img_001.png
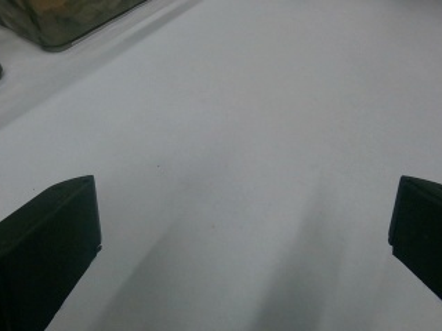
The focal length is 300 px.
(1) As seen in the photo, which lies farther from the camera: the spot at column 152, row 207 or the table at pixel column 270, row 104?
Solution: The table at pixel column 270, row 104
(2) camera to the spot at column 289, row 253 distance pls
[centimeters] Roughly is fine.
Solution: Roughly 13 cm
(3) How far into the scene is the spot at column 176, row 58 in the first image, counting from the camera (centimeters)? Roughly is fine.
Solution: Roughly 19 cm
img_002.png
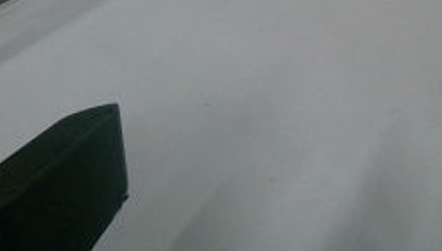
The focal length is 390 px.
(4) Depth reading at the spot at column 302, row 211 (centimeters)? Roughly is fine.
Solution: Roughly 13 cm
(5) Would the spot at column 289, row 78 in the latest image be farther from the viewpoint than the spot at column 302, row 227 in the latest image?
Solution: Yep
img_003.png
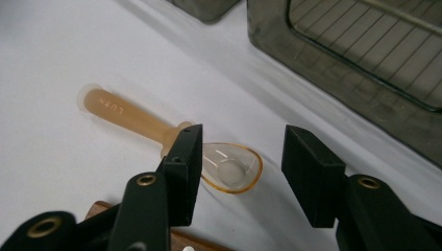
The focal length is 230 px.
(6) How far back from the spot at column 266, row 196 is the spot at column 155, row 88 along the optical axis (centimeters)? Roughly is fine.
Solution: Roughly 4 cm
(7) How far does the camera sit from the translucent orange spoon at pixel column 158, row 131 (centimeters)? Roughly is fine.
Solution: Roughly 15 cm
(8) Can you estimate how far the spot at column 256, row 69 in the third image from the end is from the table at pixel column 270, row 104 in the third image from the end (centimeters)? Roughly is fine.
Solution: Roughly 3 cm
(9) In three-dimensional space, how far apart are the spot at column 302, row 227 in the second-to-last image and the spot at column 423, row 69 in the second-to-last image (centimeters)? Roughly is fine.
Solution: Roughly 10 cm
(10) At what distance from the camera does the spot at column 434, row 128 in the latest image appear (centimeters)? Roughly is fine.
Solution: Roughly 10 cm
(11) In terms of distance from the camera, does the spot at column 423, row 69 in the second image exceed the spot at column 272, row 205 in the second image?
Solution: Yep
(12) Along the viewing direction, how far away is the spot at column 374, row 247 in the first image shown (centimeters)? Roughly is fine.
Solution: Roughly 13 cm
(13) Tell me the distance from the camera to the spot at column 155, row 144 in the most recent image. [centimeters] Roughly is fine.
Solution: Roughly 14 cm
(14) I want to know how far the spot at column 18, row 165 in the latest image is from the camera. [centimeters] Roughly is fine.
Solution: Roughly 15 cm
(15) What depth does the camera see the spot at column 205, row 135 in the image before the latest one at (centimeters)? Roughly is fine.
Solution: Roughly 15 cm
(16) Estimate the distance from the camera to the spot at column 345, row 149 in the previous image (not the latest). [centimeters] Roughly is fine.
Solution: Roughly 14 cm
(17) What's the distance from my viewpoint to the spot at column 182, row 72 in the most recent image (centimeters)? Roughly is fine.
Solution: Roughly 16 cm
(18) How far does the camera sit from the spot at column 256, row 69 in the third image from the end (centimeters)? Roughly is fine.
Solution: Roughly 20 cm
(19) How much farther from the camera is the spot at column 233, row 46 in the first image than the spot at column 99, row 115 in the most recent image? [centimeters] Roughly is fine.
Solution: 5 cm
